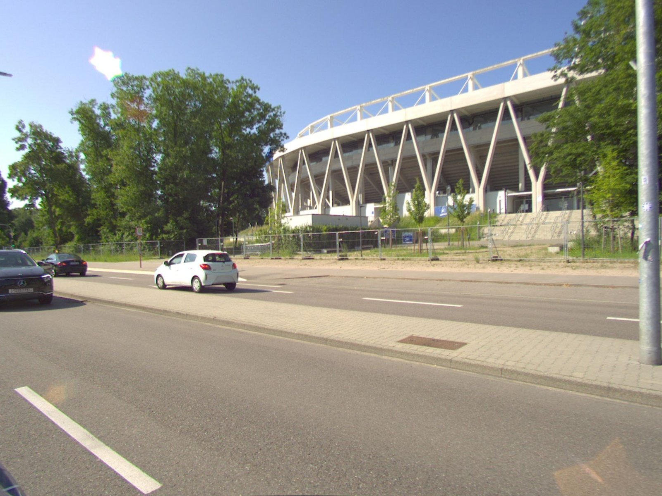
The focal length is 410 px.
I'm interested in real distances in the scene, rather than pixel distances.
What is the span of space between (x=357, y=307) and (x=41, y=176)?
66.1 m

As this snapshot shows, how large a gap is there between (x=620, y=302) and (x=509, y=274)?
6.00 m

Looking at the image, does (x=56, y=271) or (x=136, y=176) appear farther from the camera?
(x=136, y=176)

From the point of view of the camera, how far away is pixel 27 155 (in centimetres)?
5754

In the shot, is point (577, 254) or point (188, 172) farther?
point (188, 172)

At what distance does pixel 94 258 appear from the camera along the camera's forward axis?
46.7 metres

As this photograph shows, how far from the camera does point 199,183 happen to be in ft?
157

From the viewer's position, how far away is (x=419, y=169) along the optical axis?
71.6 meters

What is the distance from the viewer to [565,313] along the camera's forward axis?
9.57m

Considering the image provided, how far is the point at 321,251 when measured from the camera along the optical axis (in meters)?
39.2

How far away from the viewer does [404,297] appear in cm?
1290

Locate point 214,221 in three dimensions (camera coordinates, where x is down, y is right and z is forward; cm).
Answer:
(-391, -1765, 6109)

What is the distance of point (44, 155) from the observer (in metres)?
57.8

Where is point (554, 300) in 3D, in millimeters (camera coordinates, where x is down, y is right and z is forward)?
(1442, 6222, 11997)

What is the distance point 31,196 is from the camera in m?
55.4

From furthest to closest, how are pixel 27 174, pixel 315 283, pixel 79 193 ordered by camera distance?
1. pixel 79 193
2. pixel 27 174
3. pixel 315 283

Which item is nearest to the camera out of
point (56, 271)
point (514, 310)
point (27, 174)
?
point (514, 310)

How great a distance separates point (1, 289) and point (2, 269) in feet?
2.15

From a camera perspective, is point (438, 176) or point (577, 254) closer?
point (577, 254)

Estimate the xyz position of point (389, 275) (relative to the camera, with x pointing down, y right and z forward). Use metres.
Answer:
(1.24, 2.62, 19.04)

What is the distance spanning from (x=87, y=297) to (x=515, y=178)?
79993 mm

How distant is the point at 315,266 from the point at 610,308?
1759 centimetres

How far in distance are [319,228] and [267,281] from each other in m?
20.1
